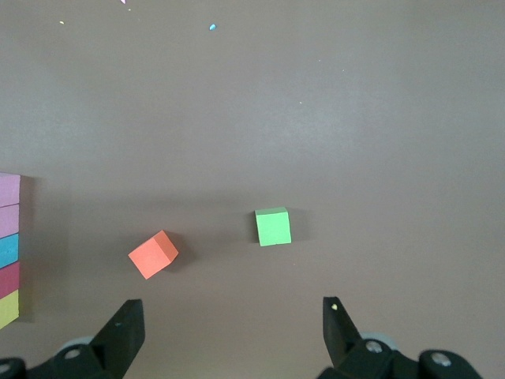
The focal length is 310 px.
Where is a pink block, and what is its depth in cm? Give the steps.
Pixel: (9, 213)
Edge pixels: (9, 206), (9, 234)
Span in the image = 234 - 206 = 28 px
Real span: about 5.7 cm
Distance = focal length * real span / span in the image = 310 * 5.7 / 28 = 63.1 cm
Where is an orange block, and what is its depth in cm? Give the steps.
Pixel: (156, 253)
Edge pixels: (137, 267), (171, 243)
Span in the image = sqrt((171 - 137)^2 + (267 - 243)^2) = 42 px
Real span: about 7.7 cm
Distance = focal length * real span / span in the image = 310 * 7.7 / 42 = 56.8 cm
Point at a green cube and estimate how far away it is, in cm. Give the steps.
Pixel: (272, 221)
Edge pixels: (257, 228), (289, 224)
Span in the image = sqrt((289 - 257)^2 + (228 - 224)^2) = 32 px
Real span: about 5.9 cm
Distance = focal length * real span / span in the image = 310 * 5.9 / 32 = 57.2 cm
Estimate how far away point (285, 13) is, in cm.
57.2
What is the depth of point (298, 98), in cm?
59.2
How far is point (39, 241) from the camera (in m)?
0.634
